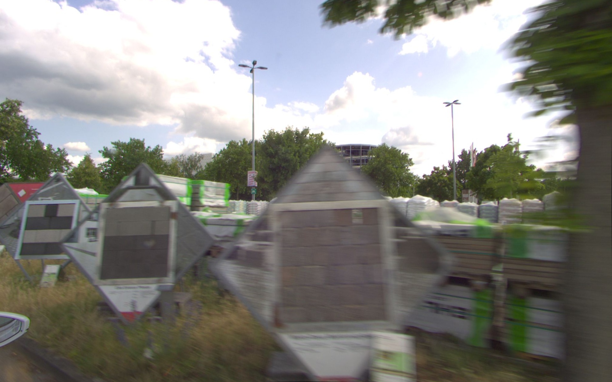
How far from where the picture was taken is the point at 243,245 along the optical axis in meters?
4.56

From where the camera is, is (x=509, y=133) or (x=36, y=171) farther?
(x=36, y=171)

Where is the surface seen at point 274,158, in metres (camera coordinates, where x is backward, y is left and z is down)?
(-22.24, 2.24, -2.63)

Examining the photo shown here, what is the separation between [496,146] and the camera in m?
31.8

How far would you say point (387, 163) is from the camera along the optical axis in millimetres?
60866

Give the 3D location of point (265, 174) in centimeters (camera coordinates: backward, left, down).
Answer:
(-2325, 306, -160)

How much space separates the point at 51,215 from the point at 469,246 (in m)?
6.05

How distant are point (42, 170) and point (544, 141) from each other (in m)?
53.5

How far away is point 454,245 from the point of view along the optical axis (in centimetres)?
309

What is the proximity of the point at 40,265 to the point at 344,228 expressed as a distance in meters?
6.13

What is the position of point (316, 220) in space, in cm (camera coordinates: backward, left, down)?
(-238, -8, 17)

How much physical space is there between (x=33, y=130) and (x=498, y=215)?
170 feet

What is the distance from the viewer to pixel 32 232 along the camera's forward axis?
16.4 ft

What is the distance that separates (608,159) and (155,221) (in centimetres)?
388

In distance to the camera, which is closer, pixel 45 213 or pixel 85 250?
pixel 85 250

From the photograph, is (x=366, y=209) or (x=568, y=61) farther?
(x=366, y=209)

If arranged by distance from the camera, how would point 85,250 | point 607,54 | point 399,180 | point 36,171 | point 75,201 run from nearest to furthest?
point 607,54 → point 85,250 → point 75,201 → point 36,171 → point 399,180

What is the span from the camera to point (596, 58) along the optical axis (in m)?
1.50

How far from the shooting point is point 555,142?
1.61 m

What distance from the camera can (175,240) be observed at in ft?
11.7

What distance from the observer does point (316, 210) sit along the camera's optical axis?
238cm

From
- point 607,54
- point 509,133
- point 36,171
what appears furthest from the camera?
point 36,171

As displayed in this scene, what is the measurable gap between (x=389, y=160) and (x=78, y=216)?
59.7m
